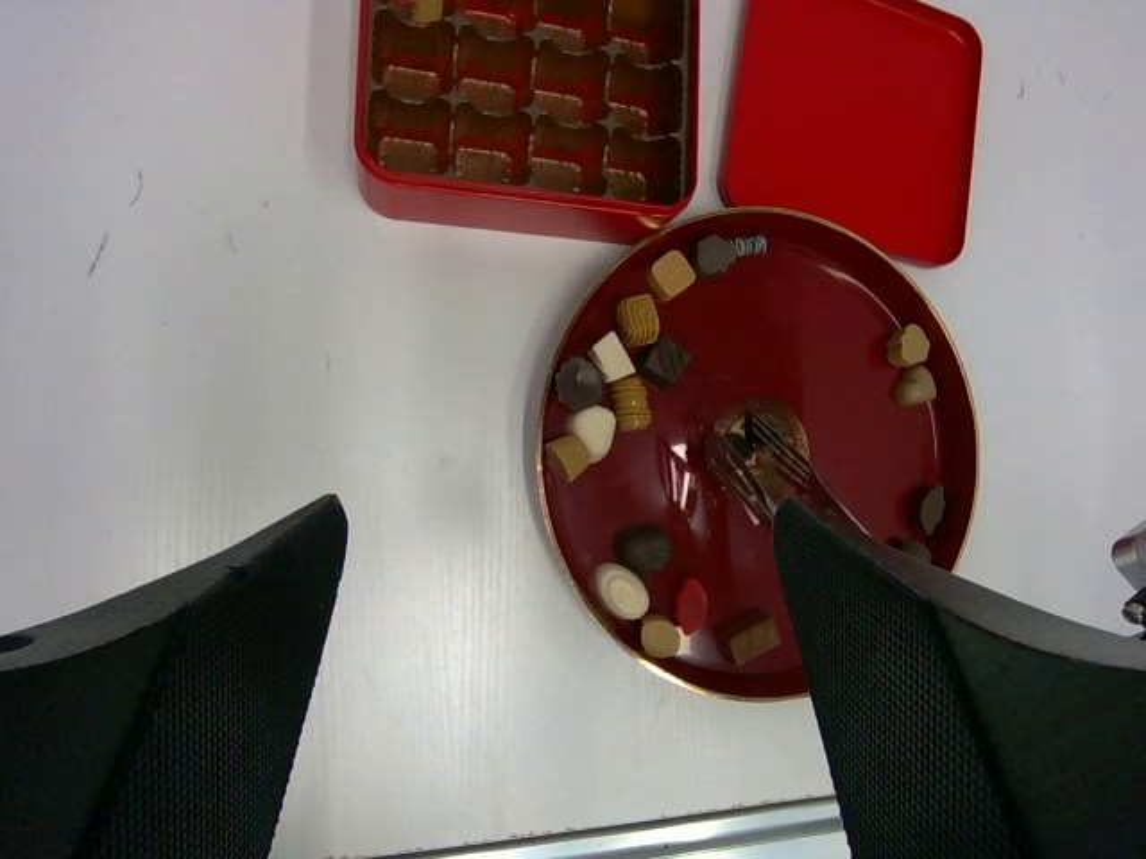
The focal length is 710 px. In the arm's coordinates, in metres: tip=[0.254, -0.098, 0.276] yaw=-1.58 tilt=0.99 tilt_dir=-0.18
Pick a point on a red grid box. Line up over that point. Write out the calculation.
Red grid box: at (529, 99)
Where the gripper would land: (449, 506)
Error right in the picture ≈ 0.042 m
Error up in the picture ≈ 0.242 m
Picture right, in the arm's axes = (cos(yaw), sin(yaw)) = (cos(-1.58), sin(-1.58)) = (-0.009, -1.000)
Picture up, in the arm's axes = (-sin(yaw), cos(yaw)) = (1.000, -0.009)
Move = error right * picture right + error up * picture up = 0.042 * (-0.009, -1.000) + 0.242 * (1.000, -0.009) = (0.242, -0.044) m
Goal = tip + move = (0.254, -0.098) + (0.242, -0.044) = (0.496, -0.142) m
Length of the move = sqrt(0.242^2 + (-0.044)^2) = 0.246 m
Lined up already (within 0.02 m)? 0.246 >= 0.02, so no
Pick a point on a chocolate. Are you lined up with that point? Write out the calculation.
Chocolate: at (632, 405)
Where the gripper would land: (449, 506)
Error right in the picture ≈ 0.104 m
Error up in the picture ≈ 0.060 m
Picture right, in the arm's axes = (cos(yaw), sin(yaw)) = (cos(-1.58), sin(-1.58)) = (-0.009, -1.000)
Picture up, in the arm's axes = (-sin(yaw), cos(yaw)) = (1.000, -0.009)
Move = error right * picture right + error up * picture up = 0.104 * (-0.009, -1.000) + 0.060 * (1.000, -0.009) = (0.059, -0.105) m
Goal = tip + move = (0.254, -0.098) + (0.059, -0.105) = (0.313, -0.203) m
Length of the move = sqrt(0.059^2 + (-0.105)^2) = 0.120 m
Lined up (within 0.02 m)? 0.120 >= 0.02, so no
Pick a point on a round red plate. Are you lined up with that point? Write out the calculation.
Round red plate: at (842, 340)
Where the gripper would land: (449, 506)
Error right in the picture ≈ 0.259 m
Error up in the picture ≈ 0.110 m
Picture right, in the arm's axes = (cos(yaw), sin(yaw)) = (cos(-1.58), sin(-1.58)) = (-0.009, -1.000)
Picture up, in the arm's axes = (-sin(yaw), cos(yaw)) = (1.000, -0.009)
Move = error right * picture right + error up * picture up = 0.259 * (-0.009, -1.000) + 0.110 * (1.000, -0.009) = (0.108, -0.260) m
Goal = tip + move = (0.254, -0.098) + (0.108, -0.260) = (0.362, -0.358) m
Length of the move = sqrt(0.108^2 + (-0.260)^2) = 0.282 m
Lined up (within 0.02 m)? 0.282 >= 0.02, so no
